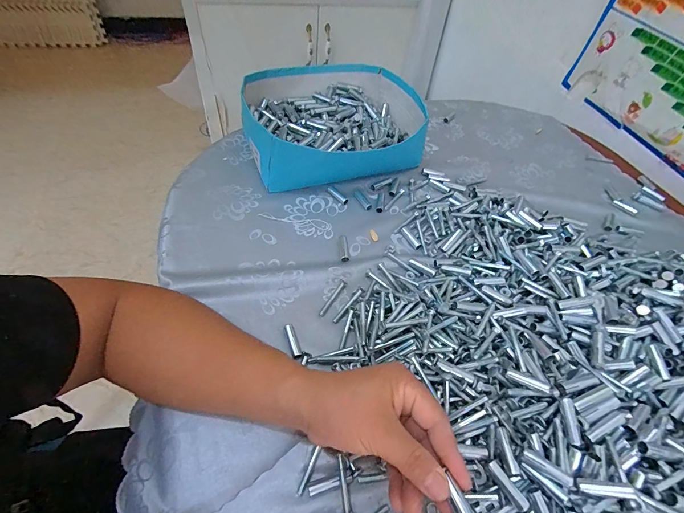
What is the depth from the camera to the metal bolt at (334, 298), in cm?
40.7
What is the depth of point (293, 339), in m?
0.363
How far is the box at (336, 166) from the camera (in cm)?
57.4
